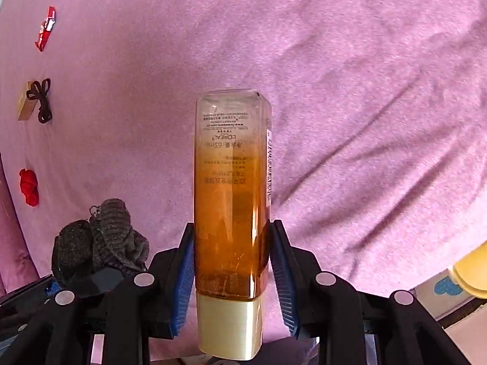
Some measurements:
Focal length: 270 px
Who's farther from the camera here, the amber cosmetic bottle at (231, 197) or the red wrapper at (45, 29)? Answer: the red wrapper
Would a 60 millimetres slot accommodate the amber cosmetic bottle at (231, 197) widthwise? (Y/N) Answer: Y
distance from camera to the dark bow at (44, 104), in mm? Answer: 450 millimetres
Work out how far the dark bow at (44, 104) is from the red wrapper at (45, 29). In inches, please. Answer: 7.0 inches
